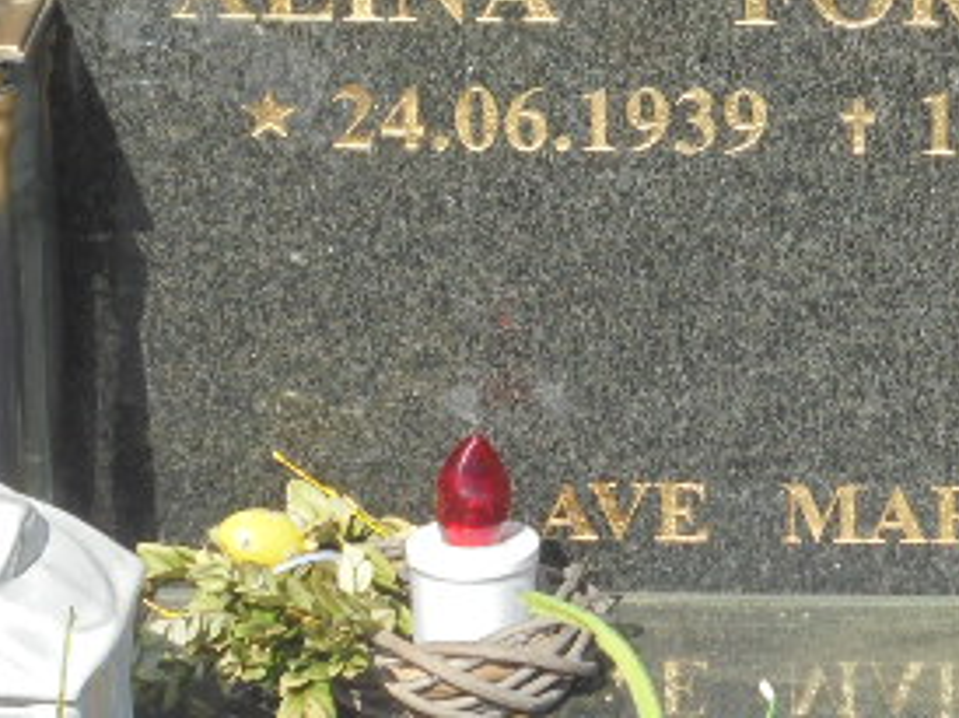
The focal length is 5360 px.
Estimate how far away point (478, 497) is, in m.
2.225
